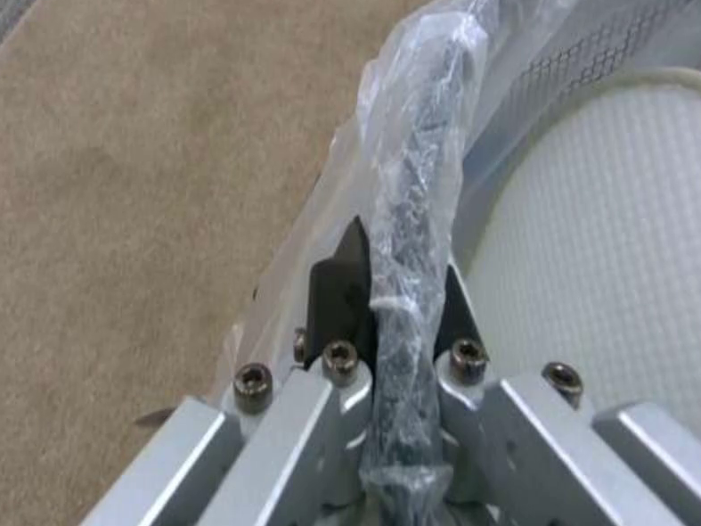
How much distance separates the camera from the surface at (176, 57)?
about 21.6 inches
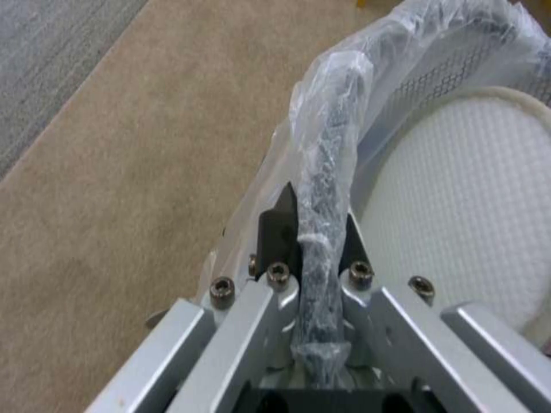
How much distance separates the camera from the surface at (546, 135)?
about 4.8 inches
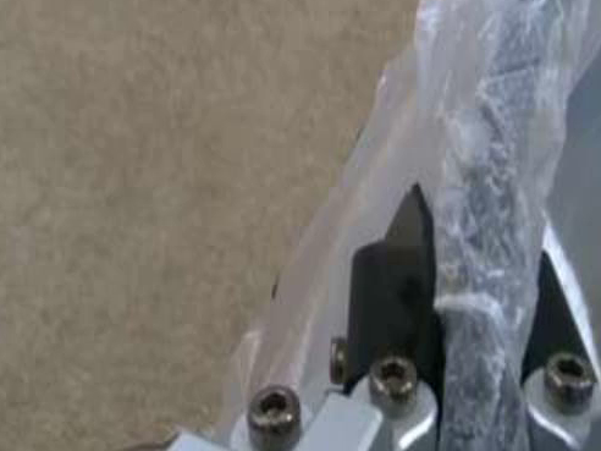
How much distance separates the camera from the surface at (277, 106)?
about 17.0 inches
